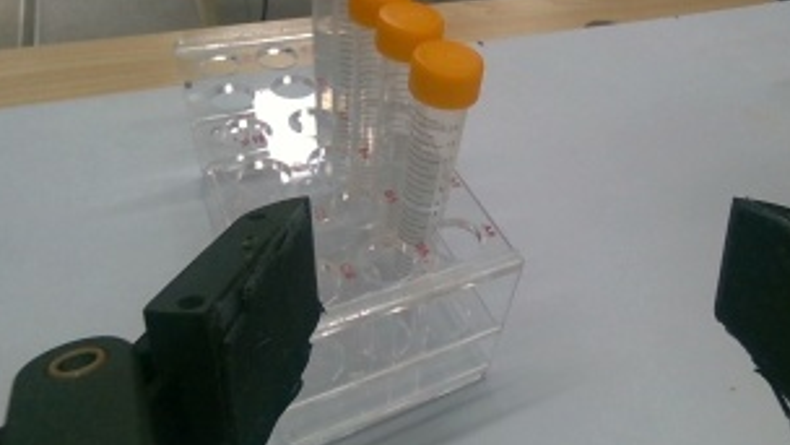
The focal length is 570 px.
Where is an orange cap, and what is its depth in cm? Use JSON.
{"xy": [445, 63], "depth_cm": 15.7}
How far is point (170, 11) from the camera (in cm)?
170.2
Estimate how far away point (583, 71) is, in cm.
40.4
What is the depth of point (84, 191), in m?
0.264
